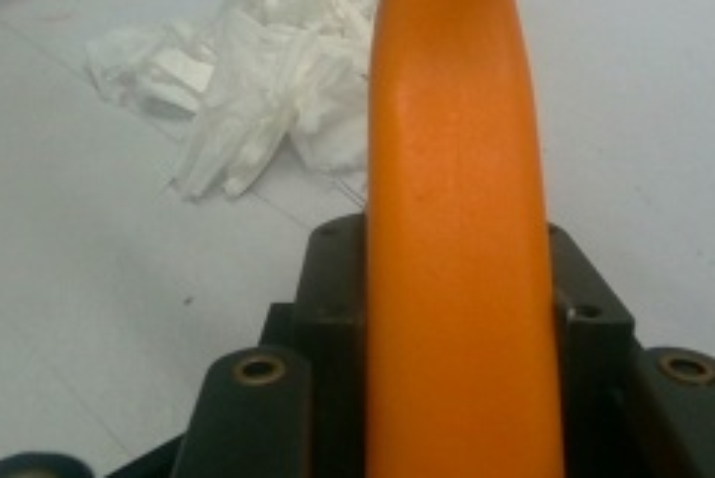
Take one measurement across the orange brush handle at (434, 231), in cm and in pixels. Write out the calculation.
Real span ≈ 2.3 cm
Endpoints: (366, 231), (547, 231)
Apparent span = 547 - 366 = 181 px
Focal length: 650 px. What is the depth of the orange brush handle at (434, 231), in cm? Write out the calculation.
Depth = focal length · real span / apparent span = 650 · 2.3 / 181 = 8.3 cm
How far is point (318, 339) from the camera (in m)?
0.08
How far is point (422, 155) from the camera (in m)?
0.08
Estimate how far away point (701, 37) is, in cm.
28.7
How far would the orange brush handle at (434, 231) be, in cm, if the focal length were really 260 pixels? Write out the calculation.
Depth = focal length · real span / apparent span = 260 · 2.3 / 181 = 3.3 cm
